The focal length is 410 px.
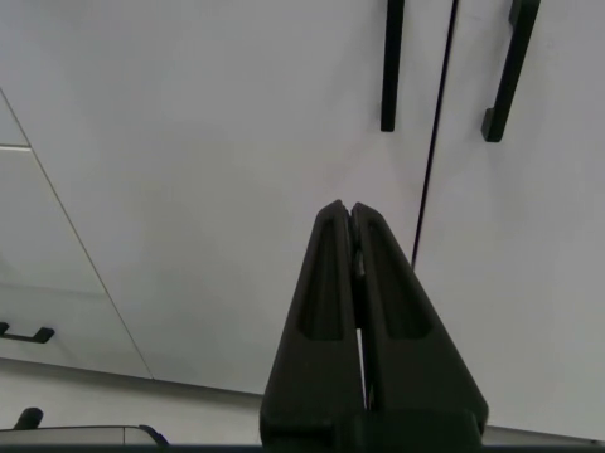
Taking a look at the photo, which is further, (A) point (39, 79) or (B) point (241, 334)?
(B) point (241, 334)

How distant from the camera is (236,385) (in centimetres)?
63.7

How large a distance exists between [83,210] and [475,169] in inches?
15.79

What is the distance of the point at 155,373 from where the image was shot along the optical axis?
66.0cm

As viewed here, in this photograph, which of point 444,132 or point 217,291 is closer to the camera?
point 444,132

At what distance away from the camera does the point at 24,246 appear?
0.518 metres

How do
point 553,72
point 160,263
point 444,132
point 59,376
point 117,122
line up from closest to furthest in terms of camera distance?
point 553,72
point 444,132
point 117,122
point 160,263
point 59,376

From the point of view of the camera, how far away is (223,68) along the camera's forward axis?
324 mm

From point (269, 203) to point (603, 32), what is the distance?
28.8cm

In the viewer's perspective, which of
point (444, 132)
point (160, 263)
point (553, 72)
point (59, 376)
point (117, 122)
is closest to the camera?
point (553, 72)

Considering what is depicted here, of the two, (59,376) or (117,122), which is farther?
(59,376)

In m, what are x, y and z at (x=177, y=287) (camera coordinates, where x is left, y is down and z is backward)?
(0.152, 0.075, -0.510)

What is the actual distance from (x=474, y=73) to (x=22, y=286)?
612 millimetres

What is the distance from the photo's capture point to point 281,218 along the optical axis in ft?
1.342

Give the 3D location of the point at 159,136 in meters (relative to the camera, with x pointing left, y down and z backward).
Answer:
(0.128, -0.081, -0.376)

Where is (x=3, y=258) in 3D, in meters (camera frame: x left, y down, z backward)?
(0.382, 0.041, -0.543)

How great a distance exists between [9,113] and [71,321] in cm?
33.2

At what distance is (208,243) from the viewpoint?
45.1 cm

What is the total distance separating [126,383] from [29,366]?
0.688ft

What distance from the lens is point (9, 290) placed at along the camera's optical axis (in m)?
0.589

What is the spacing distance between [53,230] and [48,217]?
0.067ft

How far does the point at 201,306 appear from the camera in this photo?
1.723 feet

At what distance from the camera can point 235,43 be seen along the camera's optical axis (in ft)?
1.016
